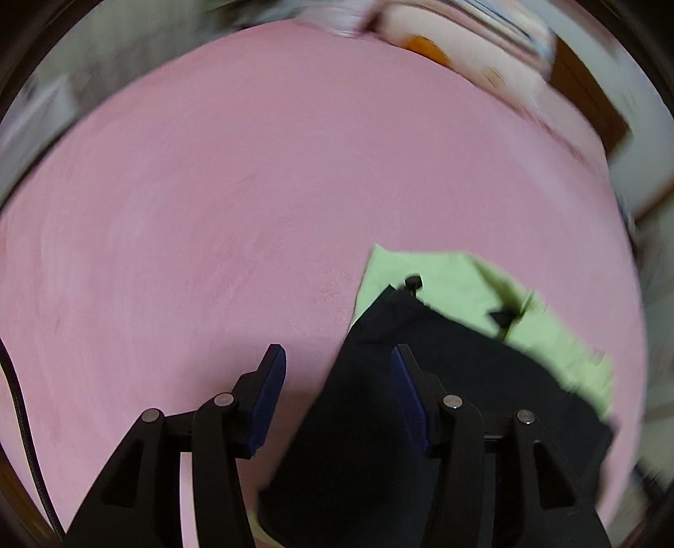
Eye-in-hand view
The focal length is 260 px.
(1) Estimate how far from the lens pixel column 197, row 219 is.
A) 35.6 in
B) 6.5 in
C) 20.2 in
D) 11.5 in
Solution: D
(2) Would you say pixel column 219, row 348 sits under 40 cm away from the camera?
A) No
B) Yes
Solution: B
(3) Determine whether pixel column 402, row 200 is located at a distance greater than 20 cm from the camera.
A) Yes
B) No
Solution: A
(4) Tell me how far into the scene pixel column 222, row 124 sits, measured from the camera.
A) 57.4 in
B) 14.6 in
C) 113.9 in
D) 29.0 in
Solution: B
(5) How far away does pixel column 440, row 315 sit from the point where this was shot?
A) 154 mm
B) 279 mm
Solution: B
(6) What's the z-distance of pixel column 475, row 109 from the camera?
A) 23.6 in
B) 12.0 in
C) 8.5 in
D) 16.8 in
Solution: A
